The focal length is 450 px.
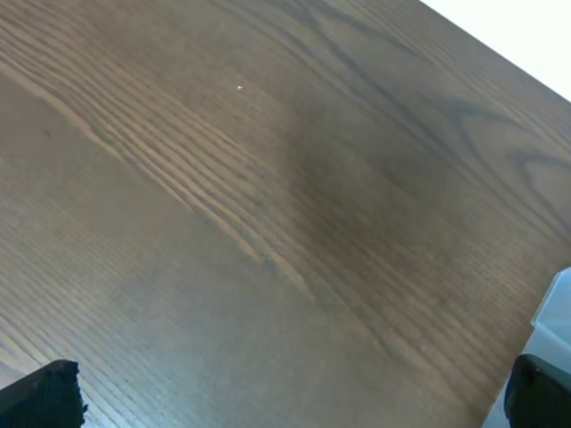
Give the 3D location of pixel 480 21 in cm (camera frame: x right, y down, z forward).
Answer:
(21.5, -21.2, 49.3)

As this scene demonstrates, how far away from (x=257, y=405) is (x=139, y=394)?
0.096 metres

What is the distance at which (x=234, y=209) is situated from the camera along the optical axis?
0.413 meters

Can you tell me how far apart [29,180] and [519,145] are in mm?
486

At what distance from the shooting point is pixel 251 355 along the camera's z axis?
376 mm

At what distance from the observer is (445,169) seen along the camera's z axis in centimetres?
45.6

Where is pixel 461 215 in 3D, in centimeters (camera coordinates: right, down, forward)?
(17.5, 0.1, 44.4)

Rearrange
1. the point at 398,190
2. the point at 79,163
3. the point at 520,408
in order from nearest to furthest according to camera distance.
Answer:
the point at 520,408 < the point at 79,163 < the point at 398,190

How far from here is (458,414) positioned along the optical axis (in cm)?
38.6

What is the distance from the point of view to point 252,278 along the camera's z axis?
1.299ft

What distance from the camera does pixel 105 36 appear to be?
44.9cm

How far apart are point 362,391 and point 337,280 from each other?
98mm

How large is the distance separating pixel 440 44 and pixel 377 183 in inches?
7.44

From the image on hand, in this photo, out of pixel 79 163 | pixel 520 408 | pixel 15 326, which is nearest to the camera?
pixel 520 408

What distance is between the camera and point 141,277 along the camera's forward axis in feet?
1.257

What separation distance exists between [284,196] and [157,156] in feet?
0.407

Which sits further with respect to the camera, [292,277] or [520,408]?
[292,277]

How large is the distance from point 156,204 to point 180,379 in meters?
0.153

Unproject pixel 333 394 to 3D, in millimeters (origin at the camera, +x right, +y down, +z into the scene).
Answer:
(41, 154, 376)

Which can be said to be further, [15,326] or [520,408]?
[15,326]

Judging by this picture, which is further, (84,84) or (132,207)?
(84,84)

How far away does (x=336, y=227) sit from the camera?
1.383 ft

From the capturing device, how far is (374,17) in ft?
1.642
